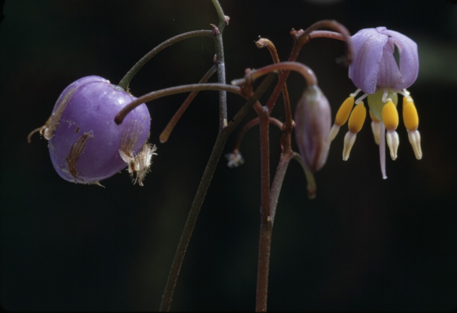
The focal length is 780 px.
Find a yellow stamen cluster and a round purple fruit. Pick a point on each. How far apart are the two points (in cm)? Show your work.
Yellow stamen cluster: pixel (384, 117), depth ≈ 7.3 cm
Round purple fruit: pixel (97, 133), depth ≈ 7.2 cm
Gap across the image ≈ 2.7 cm
Depth gap = 7.3 - 7.2 = 0.1 cm
Total distance = sqrt(gap across the image^2 + depth gap^2) = sqrt(2.7^2 + 0.1^2) = 2.7 cm
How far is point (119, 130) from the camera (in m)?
0.072
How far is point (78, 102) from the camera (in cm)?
7.3
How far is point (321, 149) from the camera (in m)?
0.060
